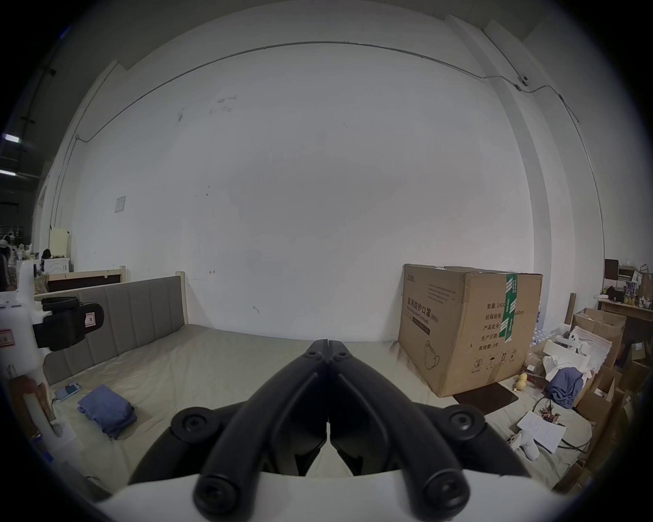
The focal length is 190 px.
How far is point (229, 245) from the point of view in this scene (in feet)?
3.809

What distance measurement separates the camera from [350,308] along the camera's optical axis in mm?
1158

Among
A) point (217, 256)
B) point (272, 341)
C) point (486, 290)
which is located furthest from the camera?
point (217, 256)

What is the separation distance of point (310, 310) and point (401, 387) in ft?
2.273

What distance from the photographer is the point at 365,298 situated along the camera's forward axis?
1.155 meters

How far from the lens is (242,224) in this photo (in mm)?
1156

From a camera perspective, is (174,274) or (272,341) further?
(174,274)

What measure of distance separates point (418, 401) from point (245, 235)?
4.120ft

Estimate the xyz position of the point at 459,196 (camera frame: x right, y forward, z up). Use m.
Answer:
(0.944, 1.110, 0.461)

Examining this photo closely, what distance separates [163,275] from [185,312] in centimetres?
36.1

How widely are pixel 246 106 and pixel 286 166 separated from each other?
2.344ft

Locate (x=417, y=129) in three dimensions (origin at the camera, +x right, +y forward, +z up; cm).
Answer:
(66.9, 109.9, 95.9)

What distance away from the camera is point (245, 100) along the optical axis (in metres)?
1.127

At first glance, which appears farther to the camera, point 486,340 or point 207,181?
point 207,181

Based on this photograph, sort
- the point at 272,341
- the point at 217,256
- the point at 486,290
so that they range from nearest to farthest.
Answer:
the point at 486,290 → the point at 272,341 → the point at 217,256

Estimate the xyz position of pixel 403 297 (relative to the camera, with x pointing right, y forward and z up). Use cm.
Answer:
(48.0, 112.4, -22.1)

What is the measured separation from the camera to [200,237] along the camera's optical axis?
3.817ft

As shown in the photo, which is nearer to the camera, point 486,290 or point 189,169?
point 486,290

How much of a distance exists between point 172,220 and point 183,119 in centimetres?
100.8

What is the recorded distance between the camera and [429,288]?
0.801m

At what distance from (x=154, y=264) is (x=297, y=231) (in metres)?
1.241

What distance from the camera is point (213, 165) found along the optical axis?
1.146m

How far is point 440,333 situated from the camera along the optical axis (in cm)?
64.9
